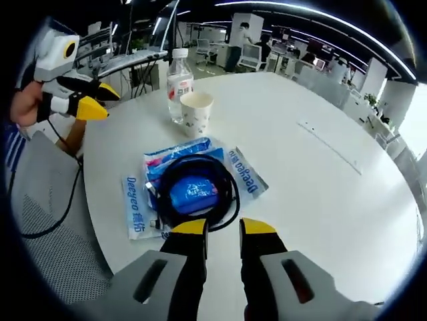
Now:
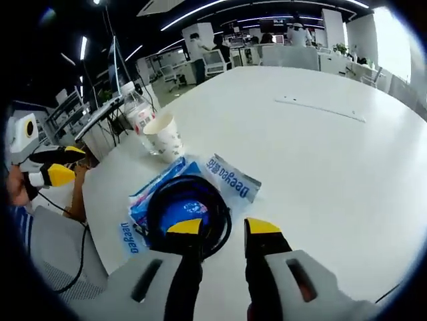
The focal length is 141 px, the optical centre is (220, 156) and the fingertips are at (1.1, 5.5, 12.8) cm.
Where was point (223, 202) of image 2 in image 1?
[234, 190]
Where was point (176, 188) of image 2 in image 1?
[197, 165]
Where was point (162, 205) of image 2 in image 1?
[178, 175]
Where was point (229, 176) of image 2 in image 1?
[244, 172]
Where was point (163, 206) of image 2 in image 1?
[178, 176]
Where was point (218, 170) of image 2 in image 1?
[235, 162]
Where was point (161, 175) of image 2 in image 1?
[181, 146]
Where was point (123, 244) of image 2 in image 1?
[125, 198]
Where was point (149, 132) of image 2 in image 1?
[185, 102]
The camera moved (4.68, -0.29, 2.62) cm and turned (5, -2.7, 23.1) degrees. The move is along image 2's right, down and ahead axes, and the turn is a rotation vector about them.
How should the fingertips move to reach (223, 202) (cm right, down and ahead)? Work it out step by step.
In image 1: (234, 190)
Lens distortion: small
Corrected for the turn = (234, 190) rotated by (-5, 2.7, -23.1) degrees = (256, 193)
Shift in x = 256 - 223 = 33 px
Pixels from centre = 256 - 220 = 36 px
Depth = (focal length * move right - pixels from centre * move ahead) / shift = (141 * 4.68 - 36 * 2.62) / 33 = (659.88 - 94.32) / 33 = 565.56 / 33 = 17.1 cm
Right of the camera: about 0.3 cm
Down from the camera: about 5.8 cm
Offset = (right, down, depth) - fingertips = (0.3, 5.8, 17.1) - (1.1, 5.5, 12.8) = (-0.8, 0.3, 4.3) cm
Between the fingers? no
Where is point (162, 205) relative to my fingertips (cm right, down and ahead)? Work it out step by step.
In image 1: (178, 175)
Lens distortion: too large to triangulate
Estimated depth: about 16.9 cm
Right of the camera: about -7.8 cm
Down from the camera: about 6.6 cm
Offset = (right, down, depth) - fingertips = (-7.8, 6.6, 16.9) - (1.1, 5.5, 12.8) = (-8.9, 1.1, 4.1) cm
Between the fingers? no
